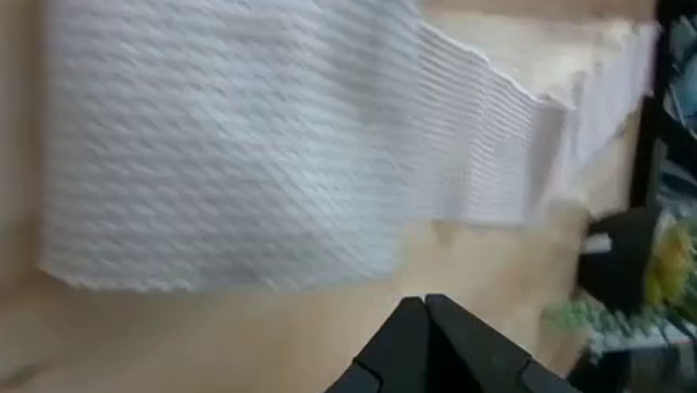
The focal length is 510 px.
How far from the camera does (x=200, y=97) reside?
0.106 metres

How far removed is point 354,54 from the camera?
0.457 feet

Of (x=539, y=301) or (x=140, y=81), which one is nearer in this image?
(x=140, y=81)

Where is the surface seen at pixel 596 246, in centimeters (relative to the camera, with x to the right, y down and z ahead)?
(21.8, 4.4, 43.8)

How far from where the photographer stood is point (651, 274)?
40.4cm

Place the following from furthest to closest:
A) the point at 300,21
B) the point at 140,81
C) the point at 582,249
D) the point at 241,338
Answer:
the point at 582,249
the point at 241,338
the point at 300,21
the point at 140,81

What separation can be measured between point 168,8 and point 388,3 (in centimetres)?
6.6

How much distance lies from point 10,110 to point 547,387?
101 mm

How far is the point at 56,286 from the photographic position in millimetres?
106

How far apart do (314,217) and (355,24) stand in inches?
2.04

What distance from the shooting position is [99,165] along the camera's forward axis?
0.316 ft

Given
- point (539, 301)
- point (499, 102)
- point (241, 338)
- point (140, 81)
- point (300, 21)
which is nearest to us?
point (140, 81)

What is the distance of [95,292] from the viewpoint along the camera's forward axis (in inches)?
4.46

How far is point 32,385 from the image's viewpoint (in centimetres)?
10.5

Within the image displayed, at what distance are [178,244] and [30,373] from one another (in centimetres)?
4.0

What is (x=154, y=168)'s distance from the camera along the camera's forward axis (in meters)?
0.102

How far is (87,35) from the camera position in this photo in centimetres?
9.4

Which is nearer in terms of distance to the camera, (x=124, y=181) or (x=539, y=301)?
(x=124, y=181)

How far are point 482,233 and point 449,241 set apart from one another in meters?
0.040

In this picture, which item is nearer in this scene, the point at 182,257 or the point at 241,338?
the point at 182,257

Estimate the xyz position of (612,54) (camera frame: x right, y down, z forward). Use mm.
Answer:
(219, -118, 422)

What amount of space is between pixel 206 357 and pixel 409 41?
109 millimetres

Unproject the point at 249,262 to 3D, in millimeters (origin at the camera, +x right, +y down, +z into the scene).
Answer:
(-23, 15, 120)
